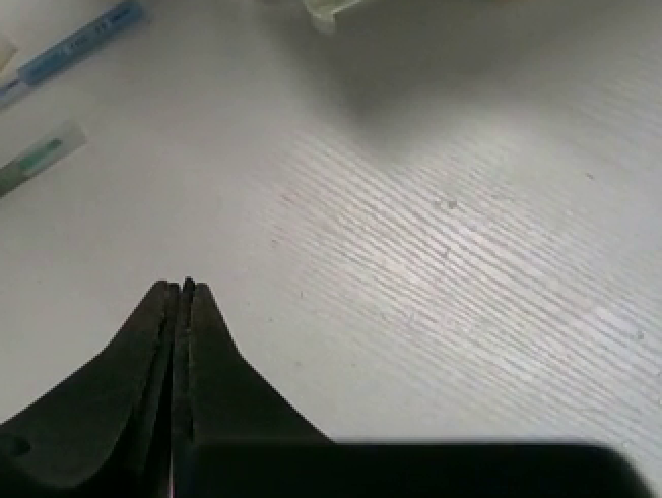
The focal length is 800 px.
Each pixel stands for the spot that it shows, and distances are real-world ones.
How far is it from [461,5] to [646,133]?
101mm

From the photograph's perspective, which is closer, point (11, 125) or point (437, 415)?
point (437, 415)

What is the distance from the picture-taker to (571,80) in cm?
36.6

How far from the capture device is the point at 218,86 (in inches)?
15.66

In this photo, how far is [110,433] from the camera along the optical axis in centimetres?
7.9

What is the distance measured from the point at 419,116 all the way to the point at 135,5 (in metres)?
0.17

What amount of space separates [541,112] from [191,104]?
0.17 metres

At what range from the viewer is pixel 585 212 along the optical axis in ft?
1.15

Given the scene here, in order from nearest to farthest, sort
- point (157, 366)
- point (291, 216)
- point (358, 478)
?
point (358, 478) → point (157, 366) → point (291, 216)

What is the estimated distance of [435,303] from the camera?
0.35m

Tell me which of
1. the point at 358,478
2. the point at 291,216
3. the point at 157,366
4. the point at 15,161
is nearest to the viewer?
the point at 358,478

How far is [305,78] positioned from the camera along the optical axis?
1.280ft

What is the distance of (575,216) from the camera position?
0.35m

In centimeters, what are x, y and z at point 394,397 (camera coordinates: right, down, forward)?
(2.6, 6.2, 34.5)

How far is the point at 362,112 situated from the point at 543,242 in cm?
10.0

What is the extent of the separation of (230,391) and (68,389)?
0.02 meters

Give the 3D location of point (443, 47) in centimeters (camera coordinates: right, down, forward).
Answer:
(5.2, -9.5, 38.1)

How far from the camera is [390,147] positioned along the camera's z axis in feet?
1.22

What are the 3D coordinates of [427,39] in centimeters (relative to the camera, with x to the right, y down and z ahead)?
(4.5, -9.9, 38.3)

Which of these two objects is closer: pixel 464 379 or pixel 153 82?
pixel 464 379

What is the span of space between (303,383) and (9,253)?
0.17 m

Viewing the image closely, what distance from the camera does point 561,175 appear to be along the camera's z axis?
0.36 metres
